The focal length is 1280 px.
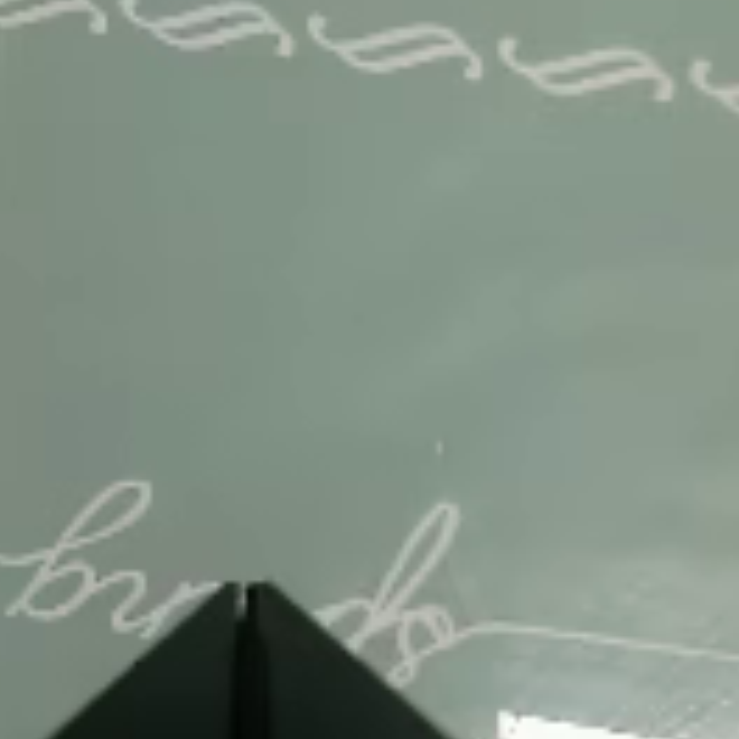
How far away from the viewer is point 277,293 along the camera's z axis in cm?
26.7

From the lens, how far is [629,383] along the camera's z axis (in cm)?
27.6

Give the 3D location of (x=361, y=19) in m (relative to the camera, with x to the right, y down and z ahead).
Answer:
(-0.002, -0.067, 0.249)

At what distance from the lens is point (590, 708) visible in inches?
11.98

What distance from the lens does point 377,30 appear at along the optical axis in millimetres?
249

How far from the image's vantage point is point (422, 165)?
0.259 metres

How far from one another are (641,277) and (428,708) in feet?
0.370

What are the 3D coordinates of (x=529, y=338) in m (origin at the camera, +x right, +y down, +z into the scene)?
(0.033, -0.006, 0.272)

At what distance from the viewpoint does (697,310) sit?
0.270 m

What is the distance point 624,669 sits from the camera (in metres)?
0.301

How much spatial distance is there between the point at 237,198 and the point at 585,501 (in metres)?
0.100

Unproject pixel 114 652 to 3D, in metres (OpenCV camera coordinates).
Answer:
(-0.060, 0.067, 0.298)

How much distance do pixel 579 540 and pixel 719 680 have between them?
0.048m

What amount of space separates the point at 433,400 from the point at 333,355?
0.024 m

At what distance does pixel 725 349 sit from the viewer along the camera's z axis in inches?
10.77

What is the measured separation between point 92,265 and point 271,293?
0.038m

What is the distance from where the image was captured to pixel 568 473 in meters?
0.283

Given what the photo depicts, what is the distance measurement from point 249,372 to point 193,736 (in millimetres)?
142
